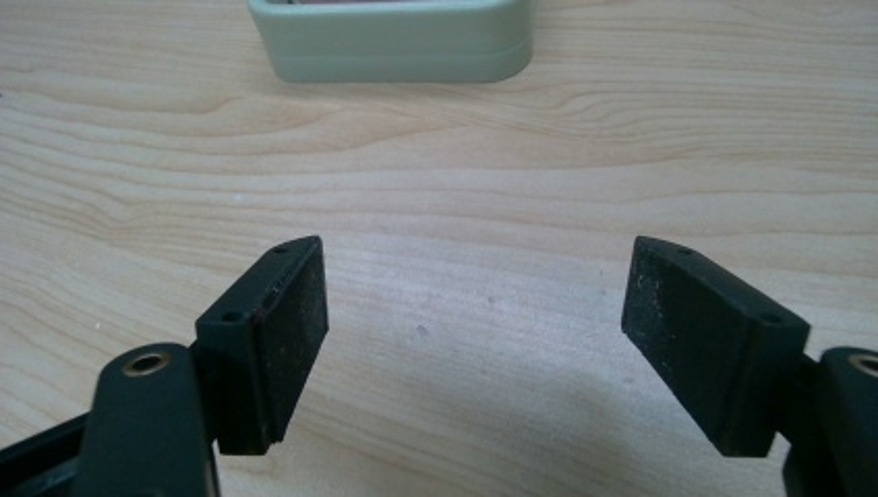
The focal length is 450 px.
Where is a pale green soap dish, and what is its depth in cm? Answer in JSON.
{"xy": [348, 40], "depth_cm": 18.5}
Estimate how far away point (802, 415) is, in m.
0.065
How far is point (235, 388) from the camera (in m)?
0.067
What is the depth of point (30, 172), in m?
0.197
